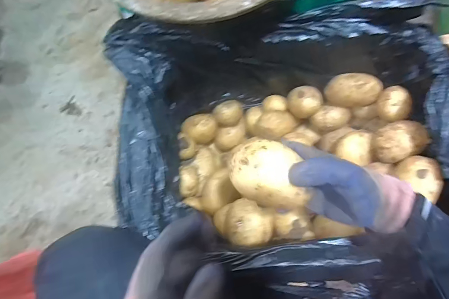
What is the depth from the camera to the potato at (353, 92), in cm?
53.0
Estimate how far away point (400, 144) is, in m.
0.467
